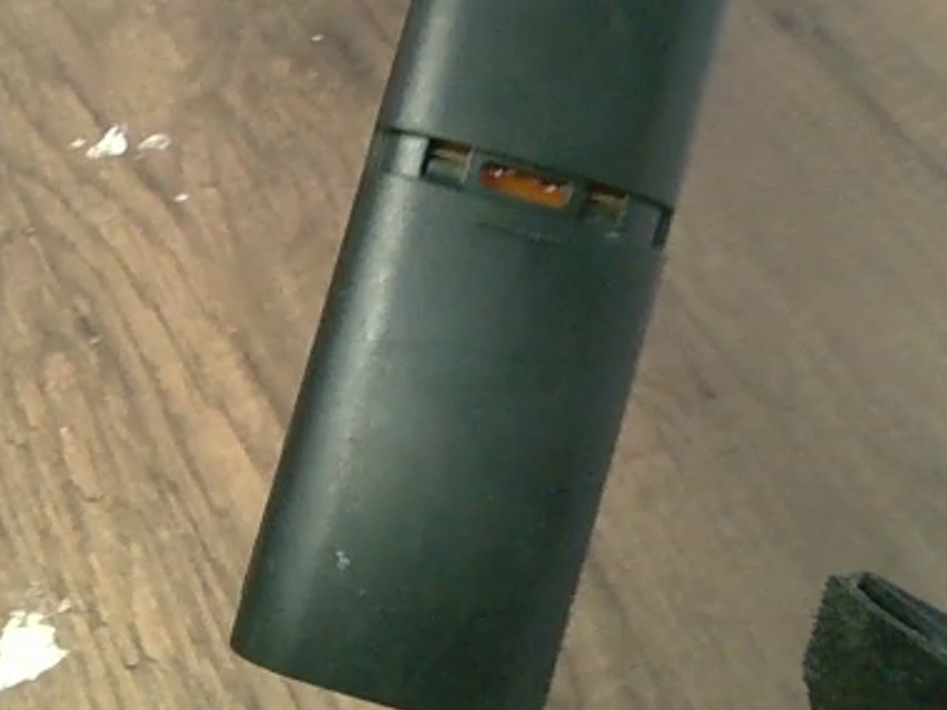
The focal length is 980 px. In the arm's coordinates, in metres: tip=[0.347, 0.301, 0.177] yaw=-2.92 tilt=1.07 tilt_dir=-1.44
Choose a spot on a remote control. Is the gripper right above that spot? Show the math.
Remote control: at (493, 361)
Where the gripper would land: (358, 690)
Gap right in the picture: about 0.013 m
Gap up in the picture: about 0.033 m
Picture right, in the arm's axes = (cos(yaw), sin(yaw)) = (cos(-2.92), sin(-2.92)) = (-0.976, -0.220)
Picture up, in the arm's axes = (-sin(yaw), cos(yaw)) = (0.220, -0.976)
Move = gap right * picture right + gap up * picture up = 0.013 * (-0.976, -0.220) + 0.033 * (0.220, -0.976) = (-0.005, -0.035) m
Goal = tip + move = (0.347, 0.301) + (-0.005, -0.035) = (0.342, 0.266) m
Distance to move = sqrt((-0.005)^2 + (-0.035)^2) = 0.035 m
Lined up (within 0.02 m)? 0.035 >= 0.02, so no
